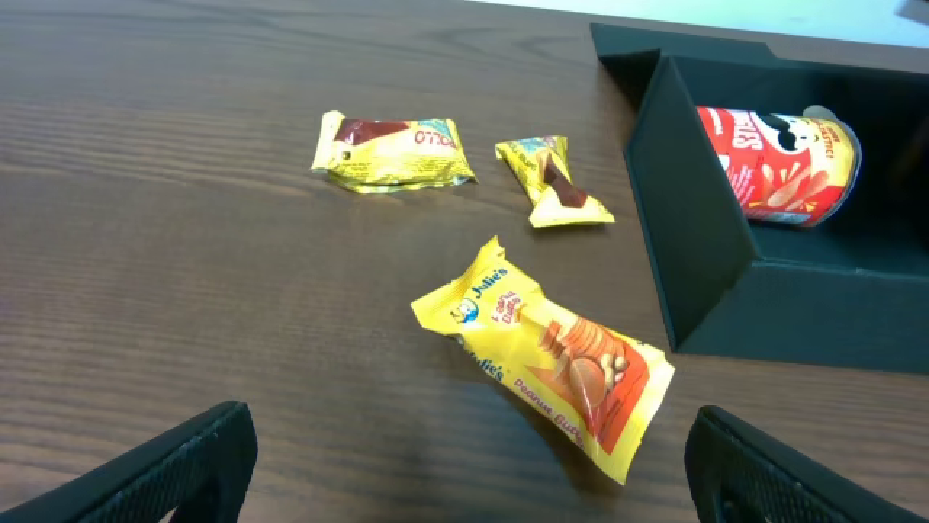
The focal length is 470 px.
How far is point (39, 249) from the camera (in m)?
0.266
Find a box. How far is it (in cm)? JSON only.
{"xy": [778, 292], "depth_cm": 20.6}
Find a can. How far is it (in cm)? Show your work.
Position in the image: (788, 154)
Opposite edges: (780, 115), (780, 223)
Size in pixels = 223 - 115 = 108 px
True size ~ 6.7 cm
Distance from the camera = focal length * true size / size in pixels = 470 * 6.7 / 108 = 29.2 cm
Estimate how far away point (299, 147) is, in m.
0.343
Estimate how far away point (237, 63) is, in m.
0.414
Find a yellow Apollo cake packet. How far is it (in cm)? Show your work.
Position in the image: (379, 154)
Opposite edges: (317, 149), (466, 160)
Size in pixels = sqrt((466 - 317)**2 + (160 - 149)**2) = 149 px
True size ~ 9.7 cm
Distance from the camera = focal length * true size / size in pixels = 470 * 9.7 / 149 = 30.6 cm
